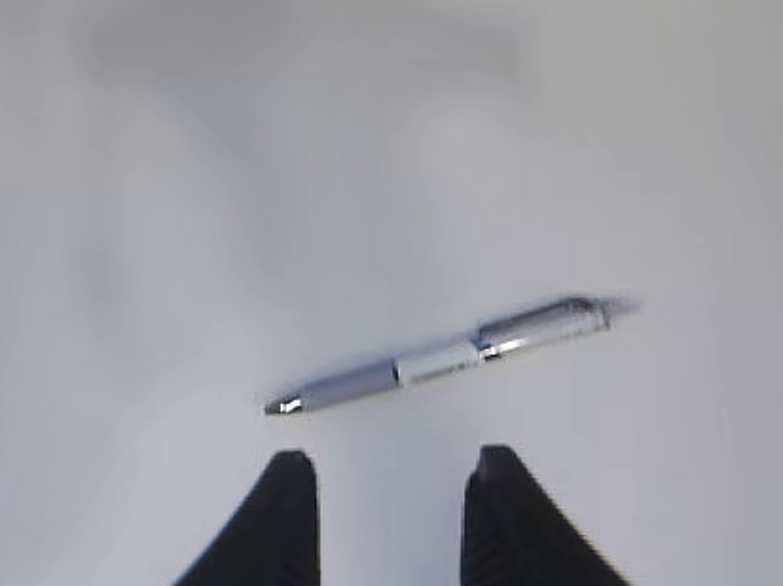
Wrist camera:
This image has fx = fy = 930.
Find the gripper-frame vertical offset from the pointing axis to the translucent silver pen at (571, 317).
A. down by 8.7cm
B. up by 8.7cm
A.
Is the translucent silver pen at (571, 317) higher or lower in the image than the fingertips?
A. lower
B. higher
B.
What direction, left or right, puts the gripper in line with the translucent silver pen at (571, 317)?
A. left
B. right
B.
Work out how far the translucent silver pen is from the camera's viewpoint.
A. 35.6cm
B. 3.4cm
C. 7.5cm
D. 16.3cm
A.
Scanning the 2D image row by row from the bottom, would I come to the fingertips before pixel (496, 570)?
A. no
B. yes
A.
